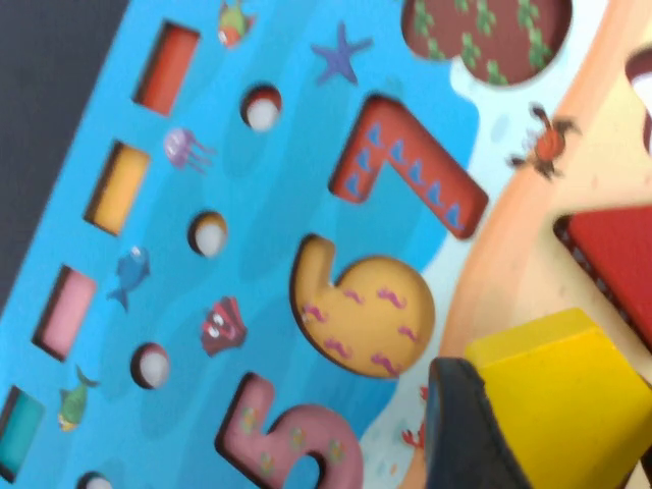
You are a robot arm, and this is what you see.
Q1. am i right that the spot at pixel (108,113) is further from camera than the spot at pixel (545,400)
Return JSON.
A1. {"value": true}

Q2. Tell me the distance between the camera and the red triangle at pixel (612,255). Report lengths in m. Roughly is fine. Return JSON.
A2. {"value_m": 0.13}

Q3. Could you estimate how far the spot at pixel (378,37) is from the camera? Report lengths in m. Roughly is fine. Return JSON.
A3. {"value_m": 0.16}

